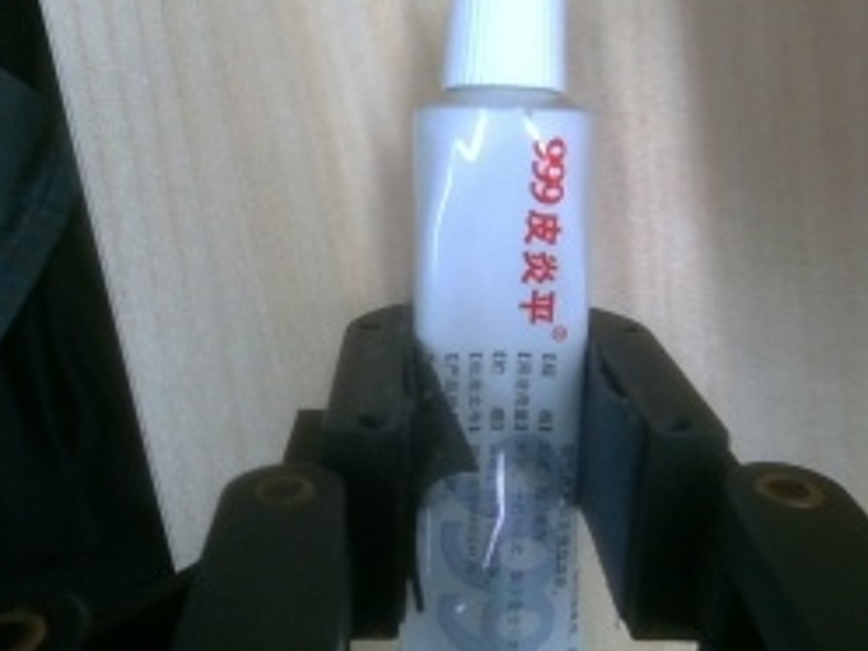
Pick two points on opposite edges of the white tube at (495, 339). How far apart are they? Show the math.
Real span ≈ 1.8 cm
Endpoints: (418, 338), (586, 341)
Span in the image = √((586 − 418)² + (341 − 338)²) = 168 px
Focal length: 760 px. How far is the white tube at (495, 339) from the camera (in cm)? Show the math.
Distance = focal length × real span ÷ span in the image = 760 × 1.8 ÷ 168 = 8.1 cm
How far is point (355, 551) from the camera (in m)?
0.071
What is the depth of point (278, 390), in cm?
11.8
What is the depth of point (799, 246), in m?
0.116
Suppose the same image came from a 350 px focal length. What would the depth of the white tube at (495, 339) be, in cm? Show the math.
Distance = focal length × real span ÷ span in the image = 350 × 1.8 ÷ 168 = 3.8 cm
